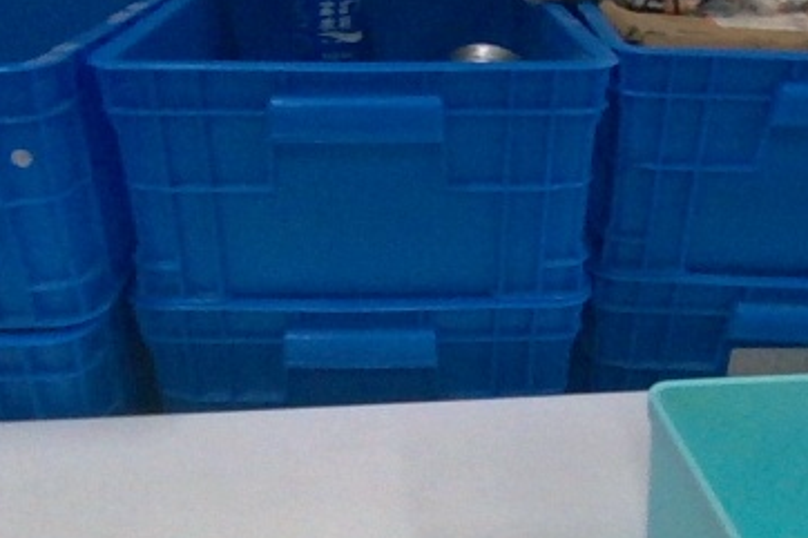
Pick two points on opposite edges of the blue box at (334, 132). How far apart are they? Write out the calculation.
Actual size ≈ 29.2 cm
Endpoints: (118, 138), (594, 127)
Size in pixels = √((594 − 118)² + (138 − 127)²) = 476 px
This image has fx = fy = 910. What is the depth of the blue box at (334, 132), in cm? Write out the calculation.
Distance = focal length × actual size / size in pixels = 910 × 29.2 / 476 = 55.8 cm
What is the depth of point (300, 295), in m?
0.610
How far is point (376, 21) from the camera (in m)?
0.903
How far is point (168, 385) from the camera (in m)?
0.642
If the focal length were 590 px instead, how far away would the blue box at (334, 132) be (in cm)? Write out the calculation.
Distance = focal length × actual size / size in pixels = 590 × 29.2 / 476 = 36.2 cm
